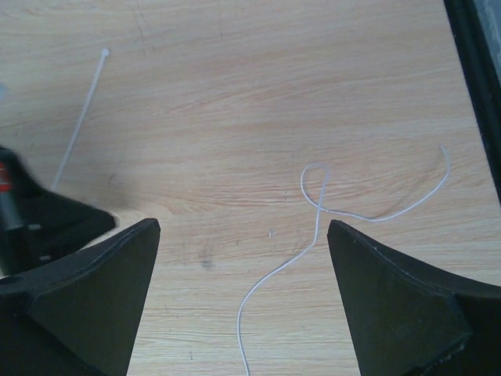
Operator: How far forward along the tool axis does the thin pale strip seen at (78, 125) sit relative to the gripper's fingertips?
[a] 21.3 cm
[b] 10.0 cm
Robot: [a]
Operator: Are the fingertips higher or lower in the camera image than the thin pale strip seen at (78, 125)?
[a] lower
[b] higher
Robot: [a]
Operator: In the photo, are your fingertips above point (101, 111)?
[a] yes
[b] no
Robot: [b]
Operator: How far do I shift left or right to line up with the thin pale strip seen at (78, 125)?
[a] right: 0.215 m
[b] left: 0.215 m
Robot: [b]
